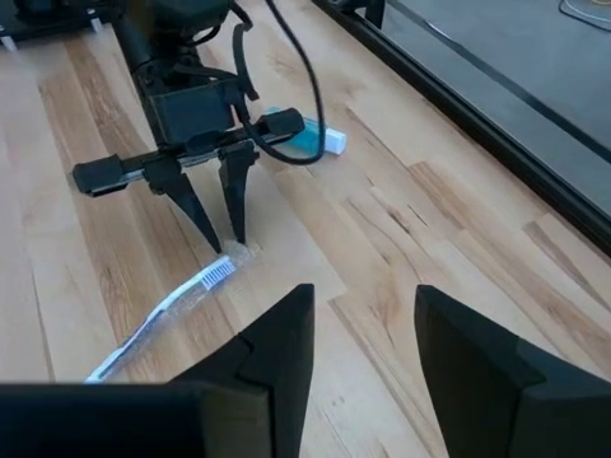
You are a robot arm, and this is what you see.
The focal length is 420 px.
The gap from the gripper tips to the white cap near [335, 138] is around 13.2in.
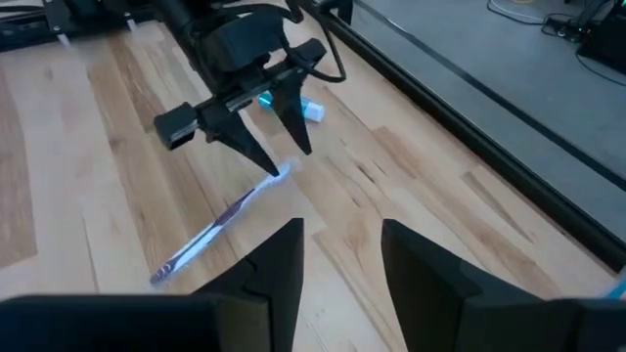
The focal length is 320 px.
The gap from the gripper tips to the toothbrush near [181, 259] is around 10.0in.
